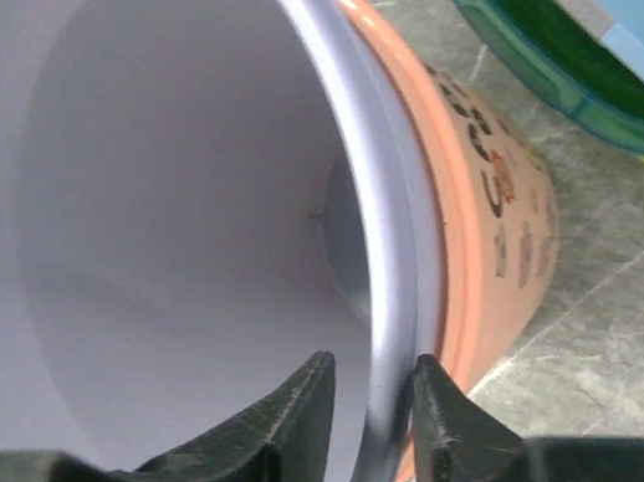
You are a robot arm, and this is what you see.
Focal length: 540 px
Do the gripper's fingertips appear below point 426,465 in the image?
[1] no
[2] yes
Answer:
[1]
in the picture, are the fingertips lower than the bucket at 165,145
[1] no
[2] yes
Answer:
[2]
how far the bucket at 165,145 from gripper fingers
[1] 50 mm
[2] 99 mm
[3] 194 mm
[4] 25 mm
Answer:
[3]
